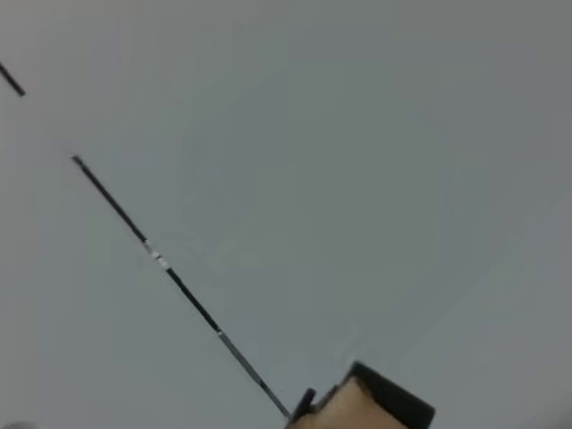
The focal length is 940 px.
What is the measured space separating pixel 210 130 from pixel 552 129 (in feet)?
0.769

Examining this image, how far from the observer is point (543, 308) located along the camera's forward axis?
66.8 cm

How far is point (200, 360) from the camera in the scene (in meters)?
0.656

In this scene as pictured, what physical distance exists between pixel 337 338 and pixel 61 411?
0.199m

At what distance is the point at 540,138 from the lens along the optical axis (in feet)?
2.126

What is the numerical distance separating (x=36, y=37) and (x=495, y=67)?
11.94 inches

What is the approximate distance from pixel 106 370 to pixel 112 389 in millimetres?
14

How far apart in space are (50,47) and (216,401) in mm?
266

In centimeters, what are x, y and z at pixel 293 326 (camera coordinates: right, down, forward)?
(0.5, 7.9, 65.8)

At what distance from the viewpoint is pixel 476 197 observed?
0.652 meters

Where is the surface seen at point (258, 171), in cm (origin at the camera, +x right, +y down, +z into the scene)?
(-1.9, -3.0, 63.8)

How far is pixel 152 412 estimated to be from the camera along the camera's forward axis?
659 millimetres

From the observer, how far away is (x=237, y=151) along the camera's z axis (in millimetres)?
635

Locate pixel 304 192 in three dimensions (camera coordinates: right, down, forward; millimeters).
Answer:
(13, -15, 643)

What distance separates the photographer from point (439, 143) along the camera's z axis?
25.35 inches

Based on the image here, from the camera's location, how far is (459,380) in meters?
0.673

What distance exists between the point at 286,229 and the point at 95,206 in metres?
0.130

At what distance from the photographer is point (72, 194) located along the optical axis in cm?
63.0
